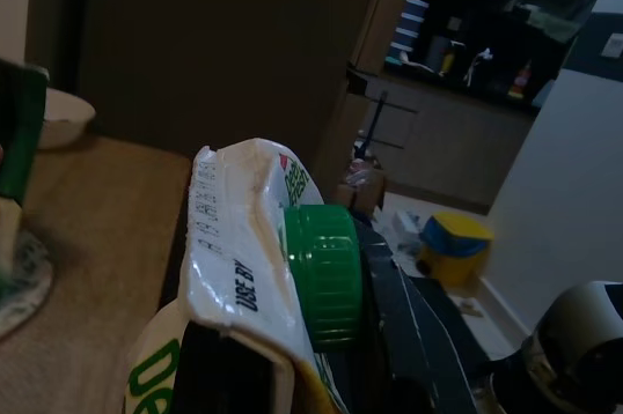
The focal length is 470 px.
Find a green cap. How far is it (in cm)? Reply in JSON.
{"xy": [324, 272], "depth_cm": 7.7}
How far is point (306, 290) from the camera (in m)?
0.076
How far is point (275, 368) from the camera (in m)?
0.062
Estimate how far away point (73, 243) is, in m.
0.412
